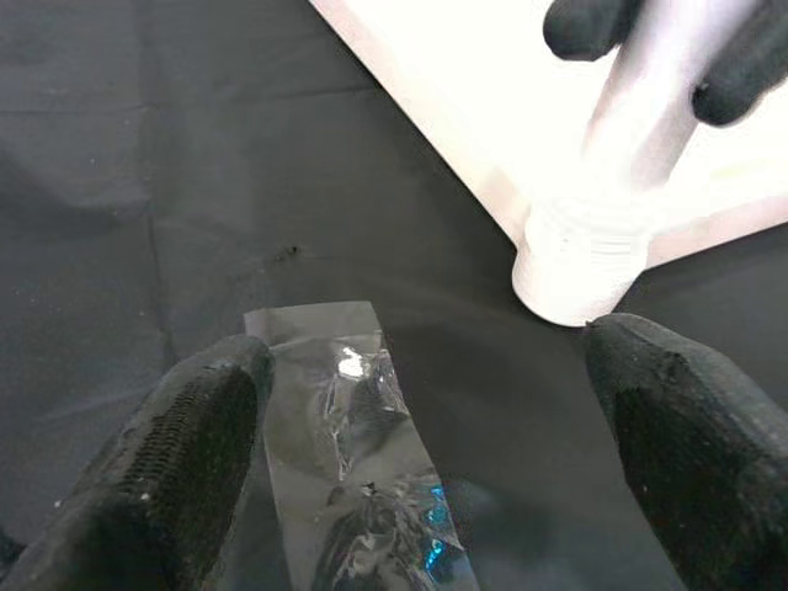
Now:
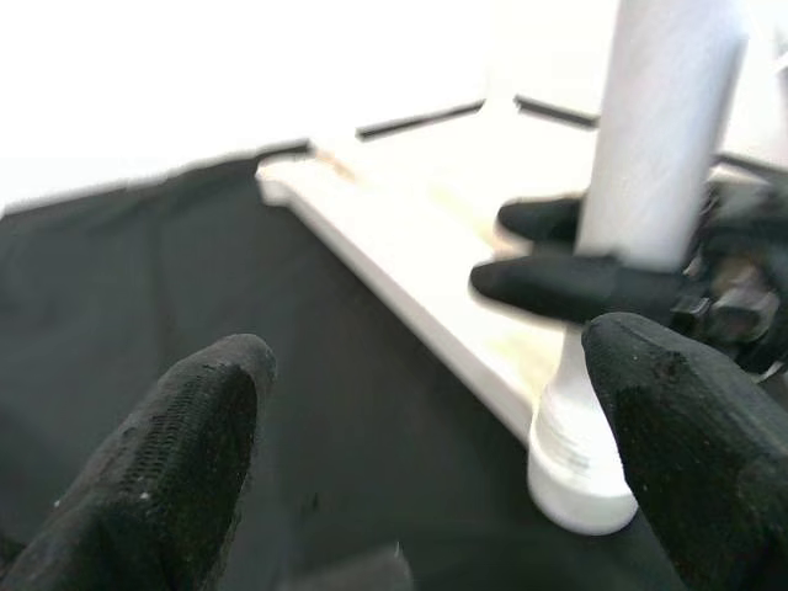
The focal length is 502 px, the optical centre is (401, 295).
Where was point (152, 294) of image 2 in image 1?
[125, 30]
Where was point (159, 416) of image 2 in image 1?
on the gripper
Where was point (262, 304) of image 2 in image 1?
[259, 64]
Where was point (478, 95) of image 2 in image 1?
out of view
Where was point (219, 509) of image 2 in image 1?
on the gripper
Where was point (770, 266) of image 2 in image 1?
out of view
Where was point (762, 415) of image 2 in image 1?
on the gripper
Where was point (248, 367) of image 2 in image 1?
on the gripper
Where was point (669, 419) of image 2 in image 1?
on the gripper
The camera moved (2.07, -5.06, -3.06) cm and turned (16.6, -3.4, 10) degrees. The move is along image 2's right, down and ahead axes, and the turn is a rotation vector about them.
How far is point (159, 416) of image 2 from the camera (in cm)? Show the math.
In image 1: it moves with the camera, so can't triangulate
Depth ≈ 6.9 cm
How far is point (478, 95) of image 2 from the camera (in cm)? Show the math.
In image 1: out of view, so can't triangulate
Depth ≈ 85.3 cm
